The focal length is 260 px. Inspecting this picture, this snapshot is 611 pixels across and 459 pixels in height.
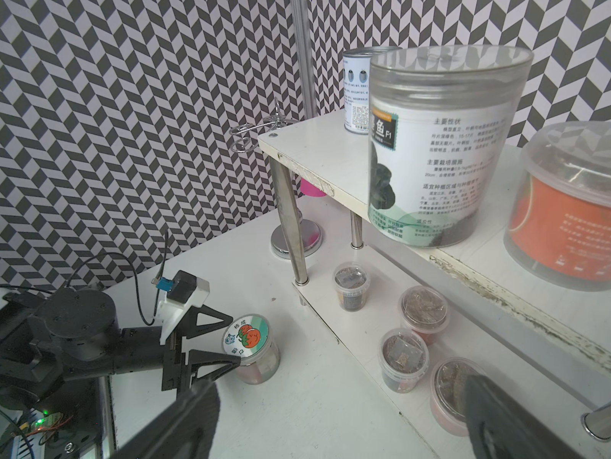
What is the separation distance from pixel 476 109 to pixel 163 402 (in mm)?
579

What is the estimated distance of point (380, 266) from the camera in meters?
0.54

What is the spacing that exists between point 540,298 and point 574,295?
0.02 m

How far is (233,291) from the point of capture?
0.62 metres

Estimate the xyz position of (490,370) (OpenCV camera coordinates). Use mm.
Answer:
(279, 198, 359)

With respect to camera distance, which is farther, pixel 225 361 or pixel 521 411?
pixel 225 361

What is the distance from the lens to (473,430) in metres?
0.08

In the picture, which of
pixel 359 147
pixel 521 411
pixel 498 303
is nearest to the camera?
pixel 521 411

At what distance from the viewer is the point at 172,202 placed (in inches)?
29.07

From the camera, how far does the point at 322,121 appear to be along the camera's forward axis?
0.41 metres

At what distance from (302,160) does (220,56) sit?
0.52 m

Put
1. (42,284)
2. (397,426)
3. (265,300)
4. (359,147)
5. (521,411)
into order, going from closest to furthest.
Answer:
(521,411) < (359,147) < (397,426) < (265,300) < (42,284)

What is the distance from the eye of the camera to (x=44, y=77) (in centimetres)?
52.0

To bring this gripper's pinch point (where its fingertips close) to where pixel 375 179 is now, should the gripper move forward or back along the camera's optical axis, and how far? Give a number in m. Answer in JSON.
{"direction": "forward", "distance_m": 0.080}

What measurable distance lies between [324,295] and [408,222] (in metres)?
0.36

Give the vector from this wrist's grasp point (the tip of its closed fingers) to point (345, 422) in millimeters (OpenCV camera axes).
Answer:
(51, 229, 297)

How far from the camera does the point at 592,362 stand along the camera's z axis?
114mm

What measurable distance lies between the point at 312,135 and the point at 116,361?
38.0 centimetres

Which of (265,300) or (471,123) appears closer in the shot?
(471,123)

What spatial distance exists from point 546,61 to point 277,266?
61.3 cm

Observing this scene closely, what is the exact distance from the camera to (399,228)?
17.2 cm

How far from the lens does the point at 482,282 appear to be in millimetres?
152

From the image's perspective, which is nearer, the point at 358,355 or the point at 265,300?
the point at 358,355

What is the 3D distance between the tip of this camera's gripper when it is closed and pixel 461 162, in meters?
0.12

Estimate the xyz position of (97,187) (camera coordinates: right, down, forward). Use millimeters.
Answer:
(-477, -88, 632)

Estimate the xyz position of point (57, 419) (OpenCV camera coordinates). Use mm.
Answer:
(-395, 281, 427)

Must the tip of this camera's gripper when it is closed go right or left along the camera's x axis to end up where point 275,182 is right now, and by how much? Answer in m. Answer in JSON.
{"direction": "left", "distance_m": 0.055}
